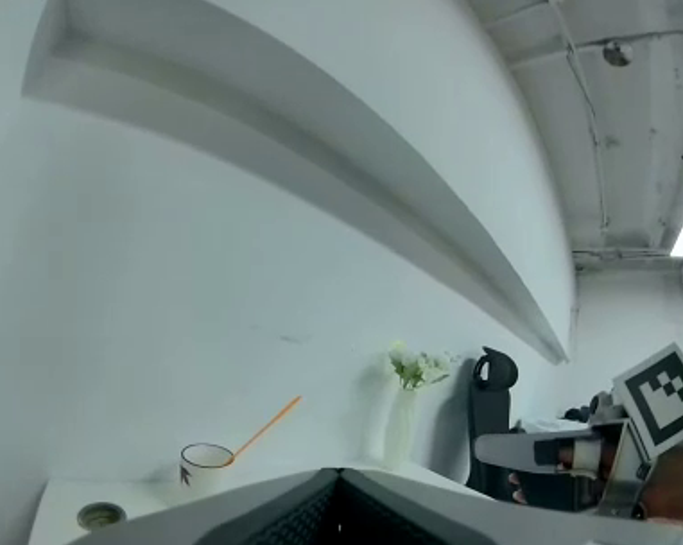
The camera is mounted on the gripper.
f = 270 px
Q: what's the gap in depth from the spot at pixel (207,289) to the spot at pixel (250,228)
[centimeters] Round it.
A: 6 cm.
Q: Is the spot at pixel (536,158) nearer the camera than the spot at pixel (434,174), or is it the reverse?
A: The spot at pixel (434,174).
Q: At what distance from the camera does the spot at pixel (285,291) appear, in centimeters? Round it.
A: 52 cm.
Q: the depth at the spot at pixel (156,190), in centimeters? Round it.
A: 39 cm.
Q: Where along the depth axis is the spot at pixel (454,318), counting from the camera, in centimeters? Round it.
A: 98 cm.
